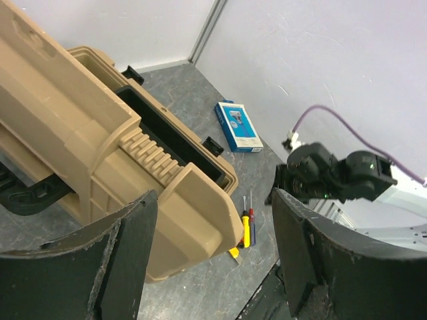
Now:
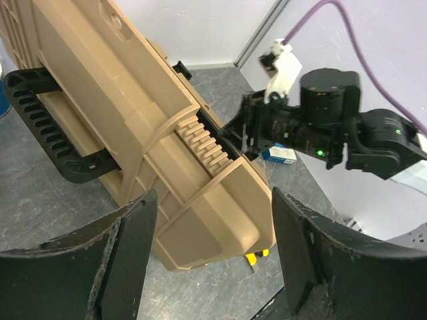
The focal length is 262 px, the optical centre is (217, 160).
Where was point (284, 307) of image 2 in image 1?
[272, 292]
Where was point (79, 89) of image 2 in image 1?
[11, 116]
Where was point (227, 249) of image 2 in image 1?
[192, 256]
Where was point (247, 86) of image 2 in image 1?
[204, 81]
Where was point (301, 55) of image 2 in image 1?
[252, 44]
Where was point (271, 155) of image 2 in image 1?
[238, 146]
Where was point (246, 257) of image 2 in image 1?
[229, 251]
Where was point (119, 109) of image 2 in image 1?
[55, 132]
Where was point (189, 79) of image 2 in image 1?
[141, 83]
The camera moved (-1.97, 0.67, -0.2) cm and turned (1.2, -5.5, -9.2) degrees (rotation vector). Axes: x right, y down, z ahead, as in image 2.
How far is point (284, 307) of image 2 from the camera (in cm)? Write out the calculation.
In image 1: (272, 292)
Lens distortion: small
Without the rotation = (272, 292) rotated by (-1.2, 5.5, 9.2) degrees = (276, 311)
Disparity in x = 276 - 284 = -8 px, too small to triangulate
Estimated depth ≈ 62.0 cm
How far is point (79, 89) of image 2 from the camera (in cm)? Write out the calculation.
In image 1: (11, 116)
Lens distortion: small
Without the rotation = (11, 116) rotated by (-1.2, 5.5, 9.2) degrees = (58, 96)
Disparity in x = 58 - 79 = -21 px
Pixels from centre = 58 - 217 = -159 px
Depth = (focal length * move right - pixels from centre * move ahead) / disparity = (262 * (-1.97) - (-159) * (-0.2)) / (-21) = (-516.14 - 31.8) / (-21) = -547.94 / (-21) = 26.1 cm
